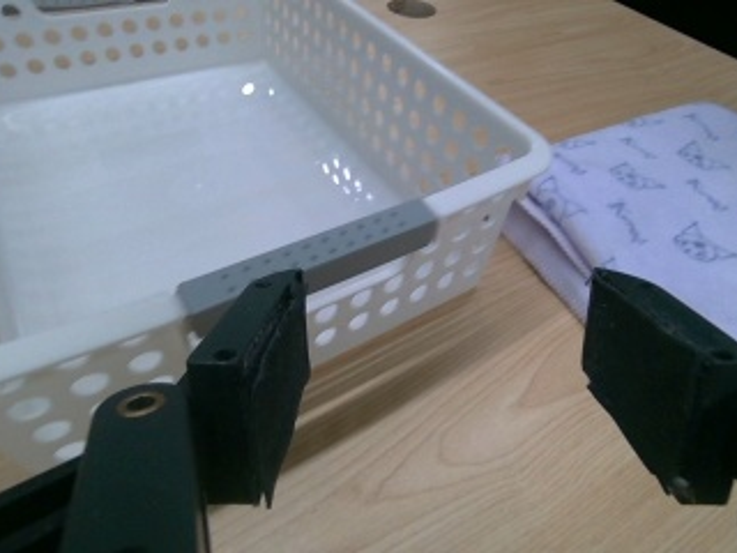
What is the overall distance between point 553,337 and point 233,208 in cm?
17.8

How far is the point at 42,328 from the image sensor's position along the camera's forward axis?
0.217 m

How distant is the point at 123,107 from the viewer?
332mm

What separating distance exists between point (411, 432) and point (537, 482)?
0.051 m

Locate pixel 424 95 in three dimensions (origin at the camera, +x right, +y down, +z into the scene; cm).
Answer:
(2.7, -8.6, 23.5)

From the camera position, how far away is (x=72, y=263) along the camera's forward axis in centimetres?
24.1

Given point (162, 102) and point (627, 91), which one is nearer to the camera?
point (162, 102)

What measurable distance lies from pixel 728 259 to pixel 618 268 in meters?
0.059

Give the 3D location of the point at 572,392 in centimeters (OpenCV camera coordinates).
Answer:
(8.7, 5.0, 20.9)

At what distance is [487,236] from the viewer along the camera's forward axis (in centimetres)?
21.1

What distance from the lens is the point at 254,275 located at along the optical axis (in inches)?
4.97

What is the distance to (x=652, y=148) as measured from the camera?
29.4cm

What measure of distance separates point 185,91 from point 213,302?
0.274 metres

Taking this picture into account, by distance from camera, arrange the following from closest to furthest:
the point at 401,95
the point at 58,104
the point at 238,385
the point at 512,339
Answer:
the point at 238,385 < the point at 512,339 < the point at 401,95 < the point at 58,104

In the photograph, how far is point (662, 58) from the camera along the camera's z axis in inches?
17.89

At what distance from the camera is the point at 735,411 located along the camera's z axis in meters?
0.065

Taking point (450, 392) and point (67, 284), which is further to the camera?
point (67, 284)

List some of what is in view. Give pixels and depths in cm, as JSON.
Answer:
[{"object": "glossy basket floor", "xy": [134, 197], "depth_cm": 27.5}]
